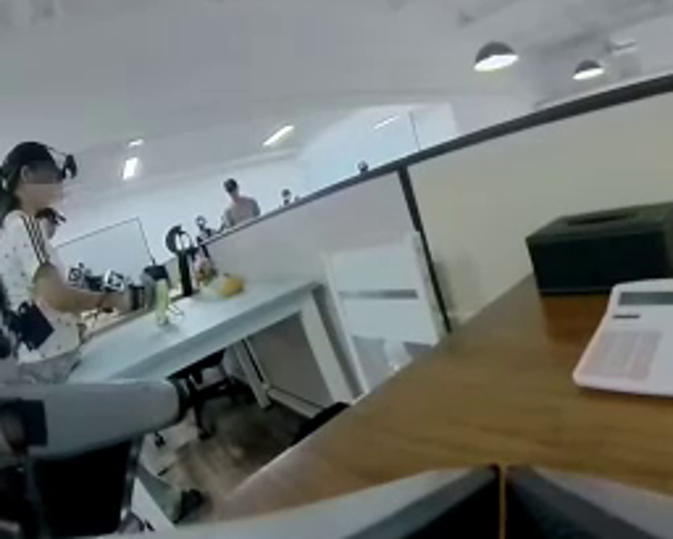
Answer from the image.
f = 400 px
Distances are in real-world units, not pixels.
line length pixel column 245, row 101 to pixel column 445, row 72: 255 cm
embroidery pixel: embroidery not visible
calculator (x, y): column 653, row 335
